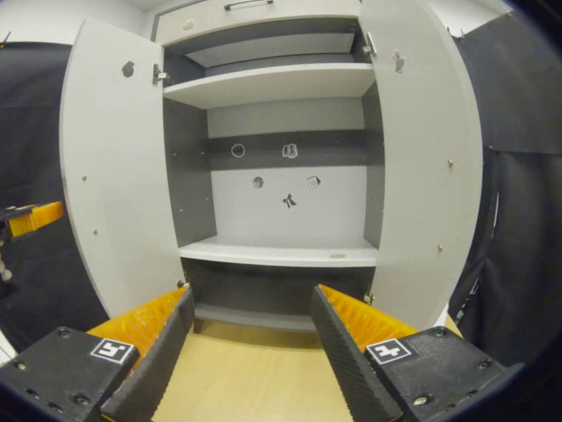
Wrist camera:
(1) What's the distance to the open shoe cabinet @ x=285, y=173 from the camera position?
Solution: The open shoe cabinet @ x=285, y=173 sits about 77.5 centimetres away.
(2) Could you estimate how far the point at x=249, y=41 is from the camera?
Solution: Its depth is about 47.5 centimetres.
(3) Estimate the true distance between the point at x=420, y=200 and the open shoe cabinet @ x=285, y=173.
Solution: It comes to 54.1 centimetres.
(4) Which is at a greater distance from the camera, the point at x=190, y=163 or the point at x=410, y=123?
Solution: The point at x=190, y=163, by depth.
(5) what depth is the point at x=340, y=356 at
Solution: 8.9 centimetres or so.
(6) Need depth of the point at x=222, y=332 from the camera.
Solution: 74.8 centimetres or so.
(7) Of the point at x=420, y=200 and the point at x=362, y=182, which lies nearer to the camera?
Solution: Going with the point at x=420, y=200.
